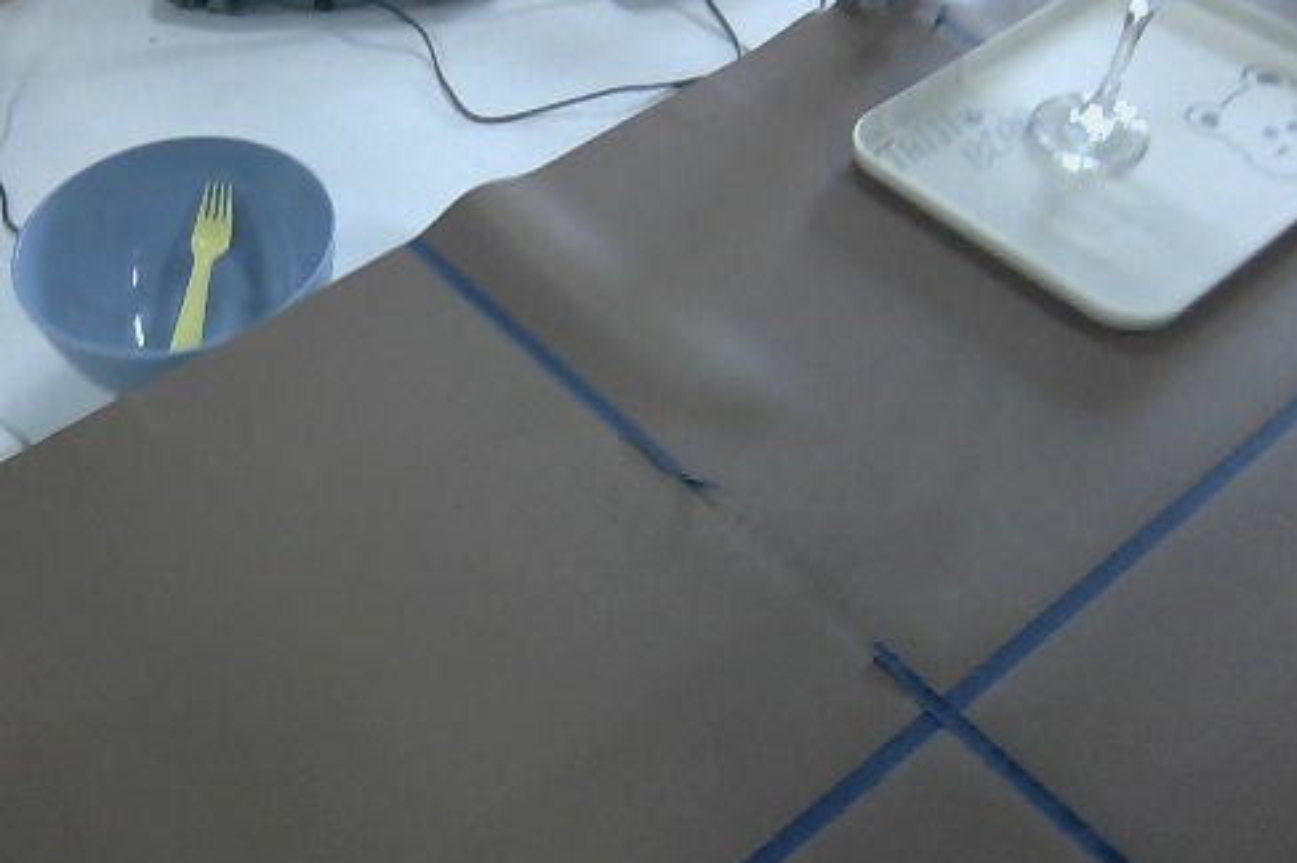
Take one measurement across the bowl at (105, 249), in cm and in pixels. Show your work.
True span ≈ 19.5 cm
Opposite edges: (34, 315), (312, 176)
Apparent span = sqrt((312 - 34)^2 + (315 - 176)^2) = 311 px
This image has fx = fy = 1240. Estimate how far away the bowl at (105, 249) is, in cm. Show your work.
Distance = focal length * true span / apparent span = 1240 * 19.5 / 311 = 77.7 cm
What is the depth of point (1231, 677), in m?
0.521
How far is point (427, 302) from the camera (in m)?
0.679
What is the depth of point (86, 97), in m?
0.975
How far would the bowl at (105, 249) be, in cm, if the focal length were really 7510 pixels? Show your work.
Distance = focal length * true span / apparent span = 7510 * 19.5 / 311 = 470.9 cm
